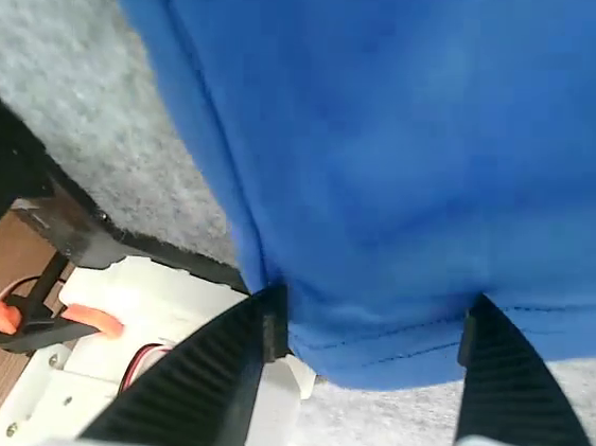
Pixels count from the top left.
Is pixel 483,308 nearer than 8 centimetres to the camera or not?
no
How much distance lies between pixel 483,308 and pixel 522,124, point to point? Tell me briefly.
The distance separating pixel 483,308 and pixel 522,124 is roughly 4.9 centimetres.
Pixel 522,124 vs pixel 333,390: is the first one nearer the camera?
yes
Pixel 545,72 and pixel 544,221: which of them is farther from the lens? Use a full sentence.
Of pixel 545,72 and pixel 544,221, the more distant from the viewpoint is pixel 544,221.
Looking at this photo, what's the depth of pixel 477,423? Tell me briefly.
Judging by eye, pixel 477,423 is 8.2 centimetres from the camera.
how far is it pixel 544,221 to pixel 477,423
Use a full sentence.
The real-world distance between pixel 544,221 and pixel 477,423 is approximately 4.7 centimetres.
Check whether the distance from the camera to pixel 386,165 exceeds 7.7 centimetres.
yes
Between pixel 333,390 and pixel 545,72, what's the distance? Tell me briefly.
The Euclidean distance from pixel 333,390 to pixel 545,72 measures 20.9 centimetres.
